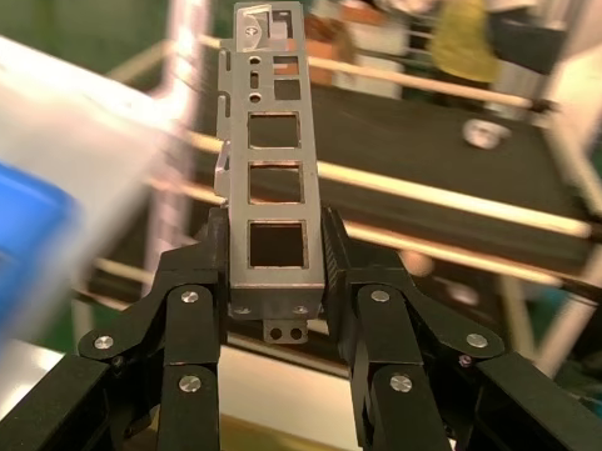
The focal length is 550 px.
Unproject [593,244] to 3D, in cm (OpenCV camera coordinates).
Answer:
(55.5, 3.6, 109.9)

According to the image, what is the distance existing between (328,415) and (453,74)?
185.1 cm

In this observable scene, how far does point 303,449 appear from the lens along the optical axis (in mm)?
556

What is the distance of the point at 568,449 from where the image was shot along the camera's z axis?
8.8 cm

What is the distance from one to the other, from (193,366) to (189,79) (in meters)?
0.455

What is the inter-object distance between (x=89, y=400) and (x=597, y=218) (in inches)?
46.87

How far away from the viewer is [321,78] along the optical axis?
1818 millimetres

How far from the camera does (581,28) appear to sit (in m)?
2.030

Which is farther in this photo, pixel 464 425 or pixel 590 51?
pixel 590 51

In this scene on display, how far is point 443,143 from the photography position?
146.1 cm

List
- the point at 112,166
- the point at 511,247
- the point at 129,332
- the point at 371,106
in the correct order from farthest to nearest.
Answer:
1. the point at 371,106
2. the point at 511,247
3. the point at 112,166
4. the point at 129,332

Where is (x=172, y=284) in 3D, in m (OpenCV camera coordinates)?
(-0.030, 0.014, 0.125)

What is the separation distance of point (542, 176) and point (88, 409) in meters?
1.424

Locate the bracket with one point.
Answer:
(269, 163)

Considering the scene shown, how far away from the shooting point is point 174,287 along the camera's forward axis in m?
0.124

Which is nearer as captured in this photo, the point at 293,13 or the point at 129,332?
the point at 129,332

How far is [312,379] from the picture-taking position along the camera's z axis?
0.700 meters

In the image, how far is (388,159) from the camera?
128.8 cm
